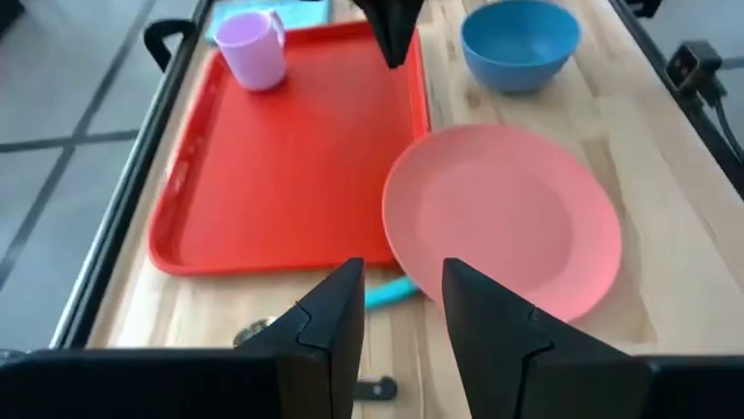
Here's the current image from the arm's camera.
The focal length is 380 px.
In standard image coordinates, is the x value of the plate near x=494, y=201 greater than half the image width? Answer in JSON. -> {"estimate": "yes"}
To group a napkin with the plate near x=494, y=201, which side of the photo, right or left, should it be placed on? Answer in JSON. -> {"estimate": "right"}
